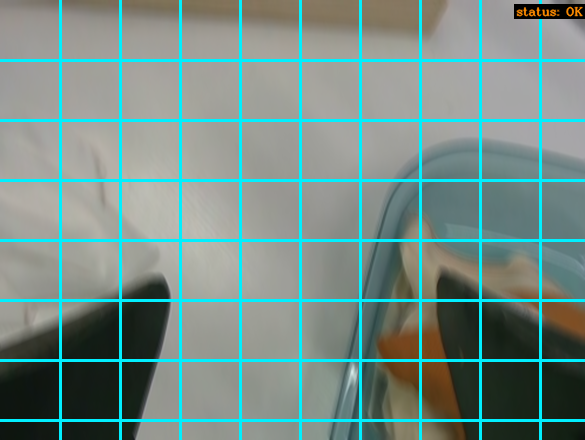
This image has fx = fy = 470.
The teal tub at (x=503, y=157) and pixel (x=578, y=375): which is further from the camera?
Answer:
the teal tub at (x=503, y=157)
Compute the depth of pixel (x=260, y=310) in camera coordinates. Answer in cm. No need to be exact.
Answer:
36 centimeters
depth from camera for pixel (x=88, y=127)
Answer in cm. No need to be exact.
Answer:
40 centimeters
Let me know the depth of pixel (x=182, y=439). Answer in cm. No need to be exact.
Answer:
33 centimeters
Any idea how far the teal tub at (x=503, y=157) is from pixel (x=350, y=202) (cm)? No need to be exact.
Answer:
13 centimeters
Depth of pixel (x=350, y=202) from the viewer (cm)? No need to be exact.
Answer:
40 centimeters
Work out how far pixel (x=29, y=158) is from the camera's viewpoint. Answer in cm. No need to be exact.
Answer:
38 centimeters
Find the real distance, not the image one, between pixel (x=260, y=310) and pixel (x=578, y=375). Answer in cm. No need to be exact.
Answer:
31 centimeters
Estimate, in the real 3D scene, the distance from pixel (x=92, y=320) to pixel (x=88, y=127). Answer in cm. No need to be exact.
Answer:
33 centimeters
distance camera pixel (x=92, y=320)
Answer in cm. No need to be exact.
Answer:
11 centimeters
